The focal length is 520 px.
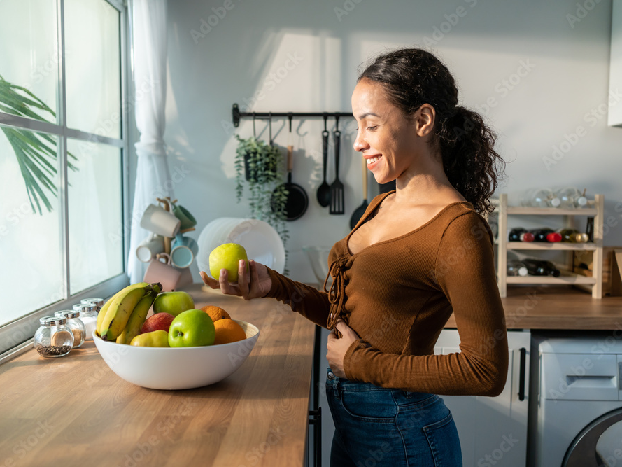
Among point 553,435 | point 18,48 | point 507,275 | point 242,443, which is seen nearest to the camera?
point 242,443

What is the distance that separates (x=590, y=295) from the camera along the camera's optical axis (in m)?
2.18

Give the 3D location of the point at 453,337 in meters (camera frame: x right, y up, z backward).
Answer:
(0.50, -0.37, -1.85)

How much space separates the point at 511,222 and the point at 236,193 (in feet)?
4.09

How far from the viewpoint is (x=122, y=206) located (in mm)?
2295

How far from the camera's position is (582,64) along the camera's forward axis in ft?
7.59

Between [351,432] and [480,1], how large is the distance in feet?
6.68

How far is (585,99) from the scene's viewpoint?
7.62 ft

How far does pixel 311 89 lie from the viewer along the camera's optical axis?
2.35 meters

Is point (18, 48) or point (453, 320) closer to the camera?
point (18, 48)

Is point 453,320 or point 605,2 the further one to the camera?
point 605,2

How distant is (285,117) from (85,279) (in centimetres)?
109

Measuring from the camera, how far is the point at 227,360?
1003 mm

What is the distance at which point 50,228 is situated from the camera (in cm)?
163

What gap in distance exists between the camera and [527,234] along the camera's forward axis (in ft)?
6.80

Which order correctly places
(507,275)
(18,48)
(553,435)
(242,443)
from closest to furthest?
(242,443) → (18,48) → (553,435) → (507,275)

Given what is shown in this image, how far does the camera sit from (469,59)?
7.61 ft

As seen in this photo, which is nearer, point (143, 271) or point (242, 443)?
point (242, 443)

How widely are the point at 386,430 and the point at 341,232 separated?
151 centimetres

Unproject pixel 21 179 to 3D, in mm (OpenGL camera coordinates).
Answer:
(-821, 153, -1463)

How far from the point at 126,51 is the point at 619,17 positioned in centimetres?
213

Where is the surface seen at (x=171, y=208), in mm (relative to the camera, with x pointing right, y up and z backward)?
(-552, 97, -2055)

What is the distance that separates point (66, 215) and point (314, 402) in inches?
44.2
